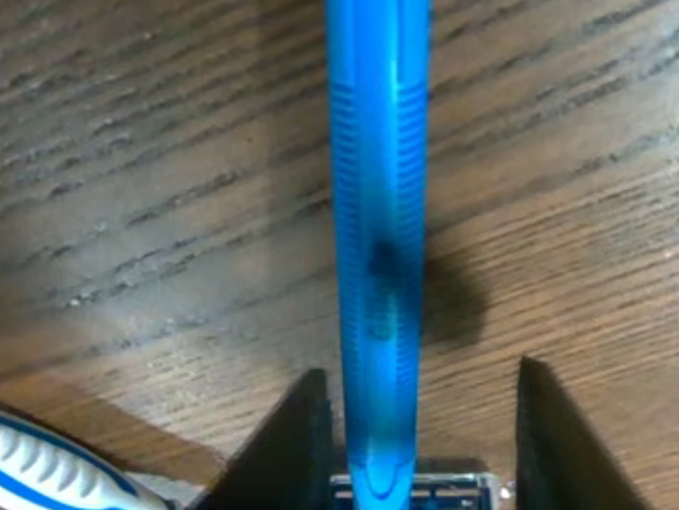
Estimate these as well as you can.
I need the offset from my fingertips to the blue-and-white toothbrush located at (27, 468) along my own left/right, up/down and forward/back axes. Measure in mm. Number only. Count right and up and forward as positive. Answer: [-61, -19, +4]
